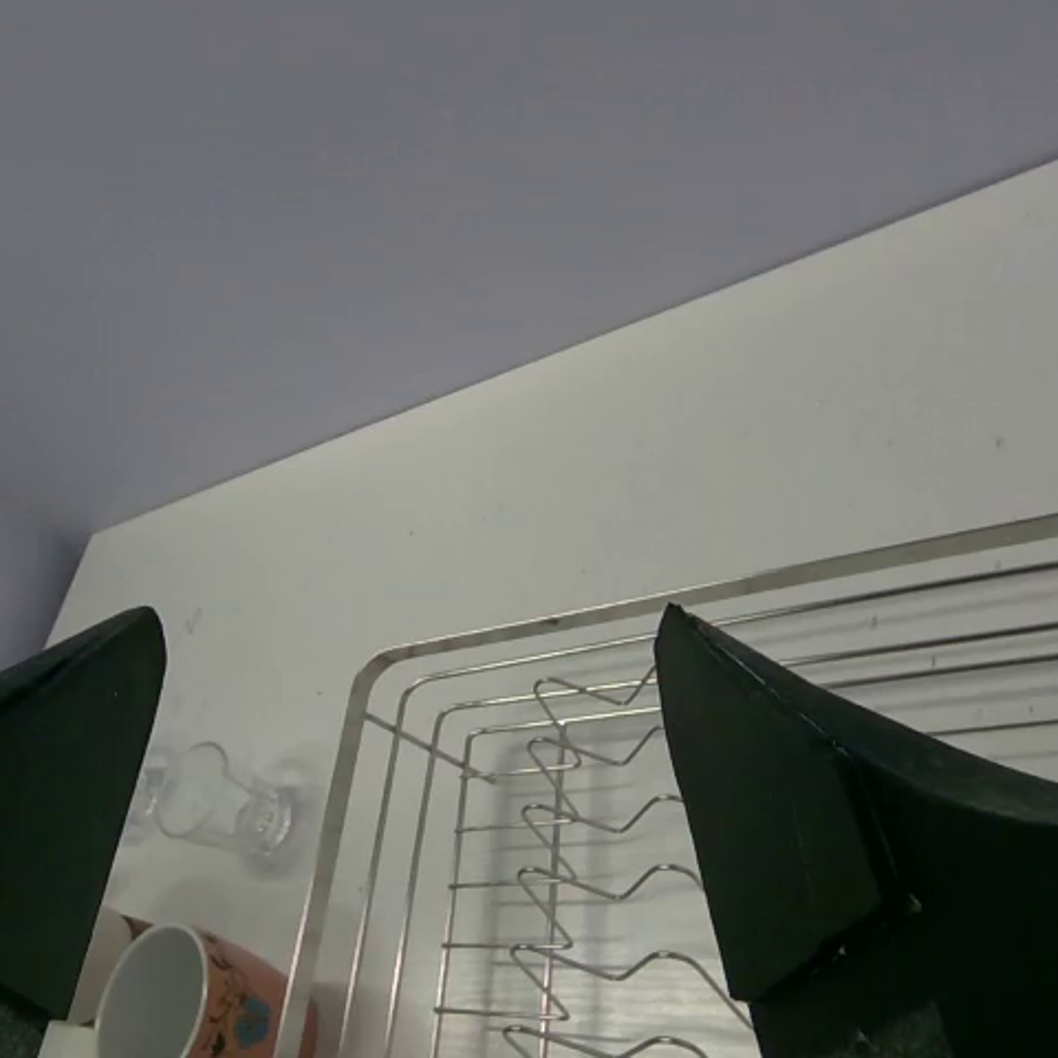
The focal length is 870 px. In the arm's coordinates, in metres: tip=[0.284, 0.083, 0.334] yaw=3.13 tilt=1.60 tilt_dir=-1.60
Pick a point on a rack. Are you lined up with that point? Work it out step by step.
Rack: at (519, 913)
Where the gripper would land if lowered straight down: (888, 1011)
Offset right in the image ≈ -0.169 m
Offset up in the image ≈ 0.067 m
Image right, in the arm's axes = (cos(yaw), sin(yaw)) = (cos(3.13), sin(3.13)) = (-1.000, 0.012)
Image up, in the arm's axes = (-sin(yaw), cos(yaw)) = (-0.012, -1.000)
Move = offset right × image right + offset up × image up = -0.169 × (-1.000, 0.012) + 0.067 × (-0.012, -1.000) = (0.168, -0.069) m
New position = tip + move = (0.284, 0.083) + (0.168, -0.069) = (0.452, 0.014) m
Length of the move = √(0.168² + (-0.069)²) = 0.182 m
Lined up (within 0.02 m)? 0.182 ≥ 0.02, so no
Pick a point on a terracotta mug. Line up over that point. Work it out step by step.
Terracotta mug: at (166, 970)
Where the gripper would land if lowered straight down: (888, 1011)
Offset right in the image ≈ -0.345 m
Offset up in the image ≈ 0.045 m
Image right, in the arm's axes = (cos(yaw), sin(yaw)) = (cos(3.13), sin(3.13)) = (-1.000, 0.012)
Image up, in the arm's axes = (-sin(yaw), cos(yaw)) = (-0.012, -1.000)
Move = offset right × image right + offset up × image up = -0.345 × (-1.000, 0.012) + 0.045 × (-0.012, -1.000) = (0.344, -0.049) m
New position = tip + move = (0.284, 0.083) + (0.344, -0.049) = (0.628, 0.034) m
Length of the move = √(0.344² + (-0.049)²) = 0.347 m
Lined up to begin with (within 0.02 m)? 0.347 ≥ 0.02, so no
